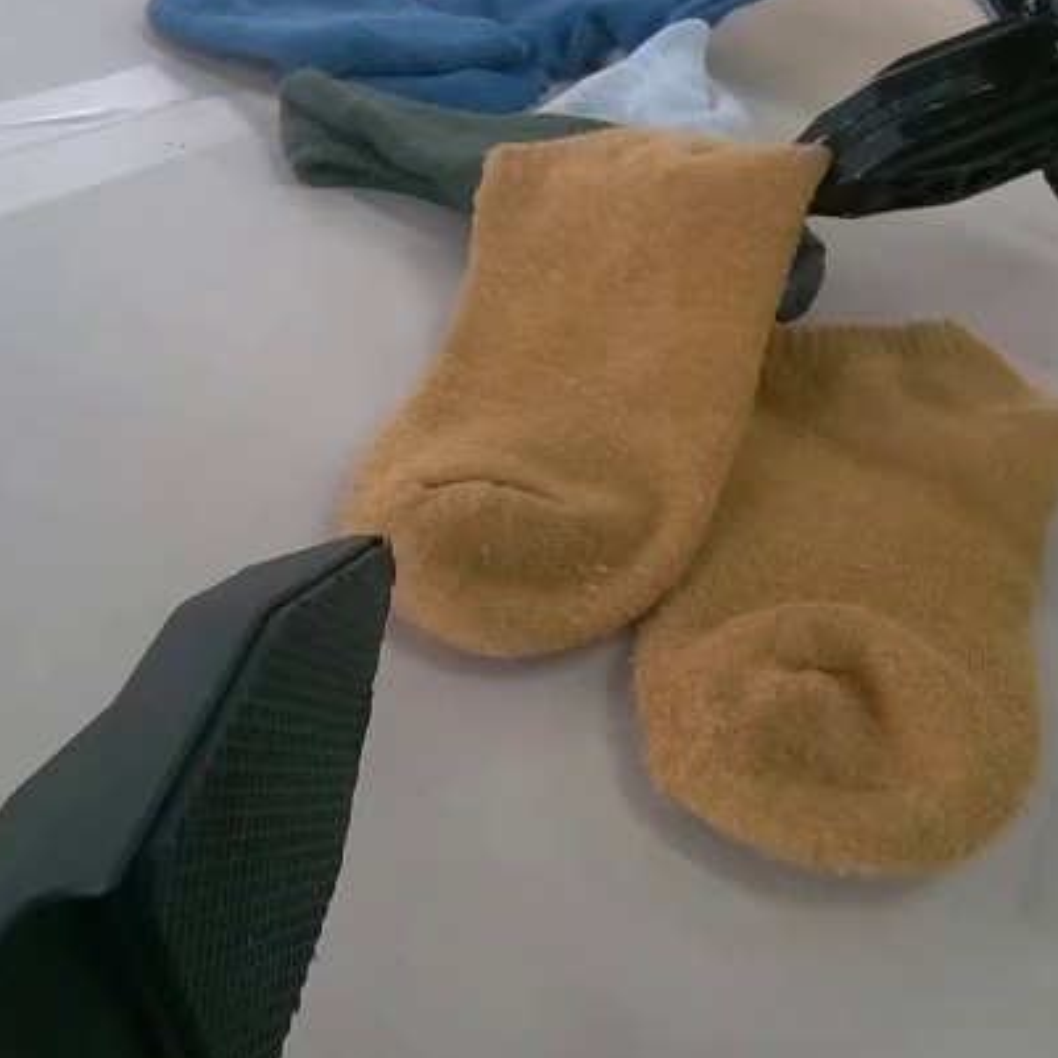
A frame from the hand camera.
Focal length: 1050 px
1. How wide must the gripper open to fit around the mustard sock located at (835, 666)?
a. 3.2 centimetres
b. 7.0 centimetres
b.
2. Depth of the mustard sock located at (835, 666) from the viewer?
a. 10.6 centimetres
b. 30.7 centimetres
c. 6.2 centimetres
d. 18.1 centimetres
d.
